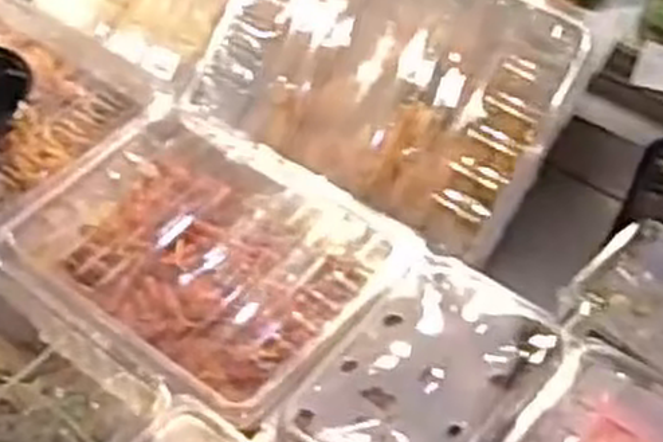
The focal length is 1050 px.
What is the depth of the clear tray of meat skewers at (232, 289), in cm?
105.6
